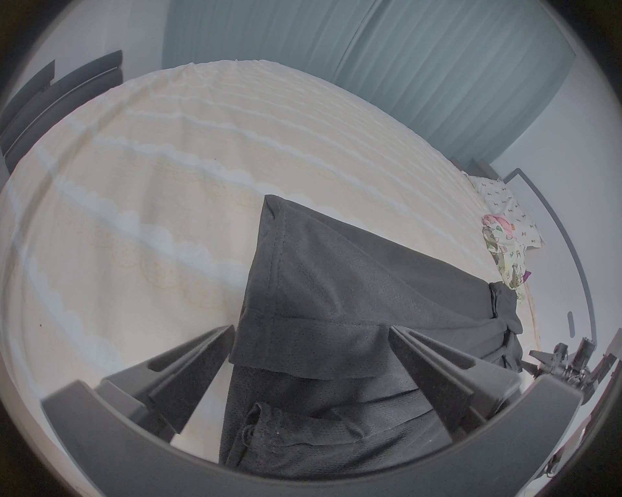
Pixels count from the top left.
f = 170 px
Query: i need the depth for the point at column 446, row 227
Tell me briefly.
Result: 25.5 centimetres or so.
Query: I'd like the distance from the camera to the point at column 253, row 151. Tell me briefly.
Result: Roughly 15.3 centimetres.
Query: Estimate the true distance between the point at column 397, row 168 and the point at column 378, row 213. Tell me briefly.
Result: approx 18.8 centimetres
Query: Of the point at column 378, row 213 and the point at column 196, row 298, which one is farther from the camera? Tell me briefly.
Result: The point at column 378, row 213, by depth.
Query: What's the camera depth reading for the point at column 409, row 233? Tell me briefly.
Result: I'd say 18.8 centimetres.
